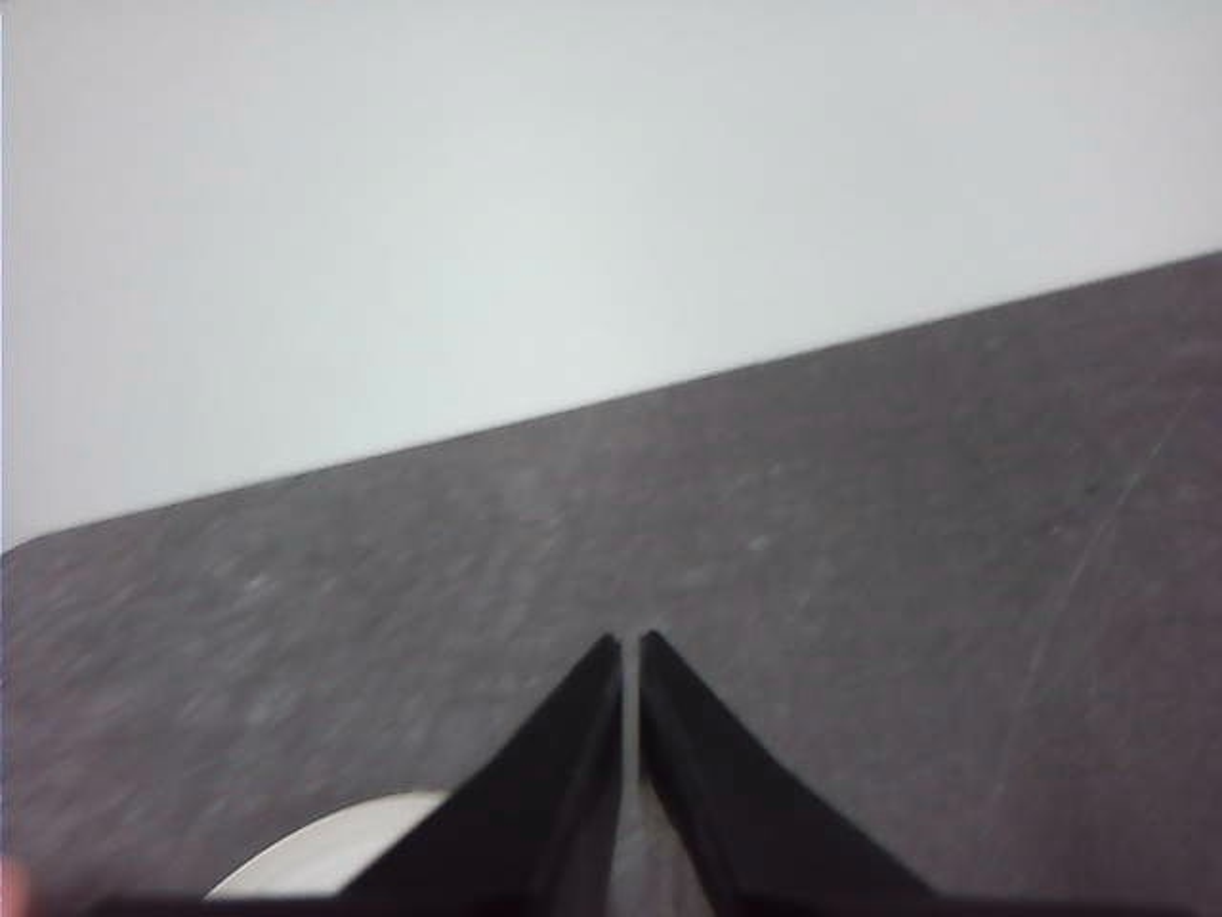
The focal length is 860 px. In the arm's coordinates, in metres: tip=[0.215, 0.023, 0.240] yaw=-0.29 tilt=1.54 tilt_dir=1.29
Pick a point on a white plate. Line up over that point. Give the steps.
White plate: pixel (335, 849)
Going straight down, the gripper lands: below the picture
Gap right in the picture ≈ -0.210 m
Gap up in the picture ≈ 0.195 m
Picture right, in the arm's axes = (cos(yaw), sin(yaw)) = (cos(-0.29), sin(-0.29)) = (0.958, -0.286)
Picture up, in the arm's axes = (-sin(yaw), cos(yaw)) = (0.286, 0.958)
Move = gap right * picture right + gap up * picture up = -0.210 * (0.958, -0.286) + 0.195 * (0.286, 0.958) = (-0.145, 0.247) m
Goal = tip + move = (0.215, 0.023) + (-0.145, 0.247) = (0.070, 0.270) m
Length of the move = sqrt((-0.145)^2 + 0.247^2) = 0.286 m
Lined up to begin with (within 0.02 m)? 0.286 >= 0.02, so no
